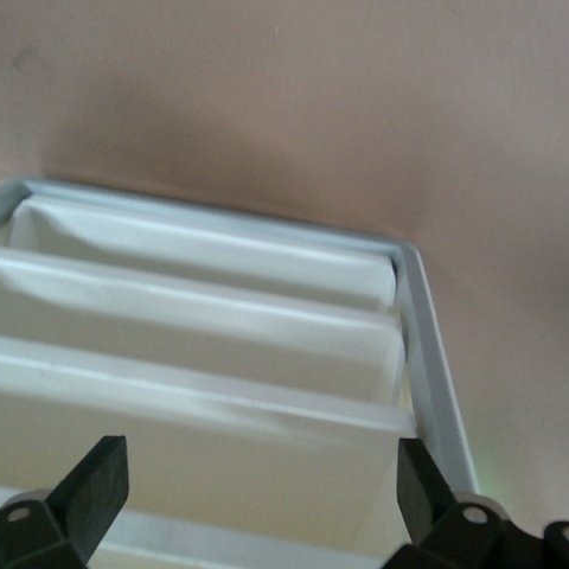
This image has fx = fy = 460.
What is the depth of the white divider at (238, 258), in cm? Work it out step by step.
Real size ~ 25.4 cm
Edge pixels: (12, 219), (395, 286)
Size in pixels = sqrt((395 - 12)**2 + (286 - 219)**2) = 389 px
Distance from the camera = focal length * real size / size in pixels = 460 * 25.4 / 389 = 30.0 cm
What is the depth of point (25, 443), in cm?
23.6
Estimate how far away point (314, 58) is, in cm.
25.7
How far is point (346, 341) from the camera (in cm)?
26.5
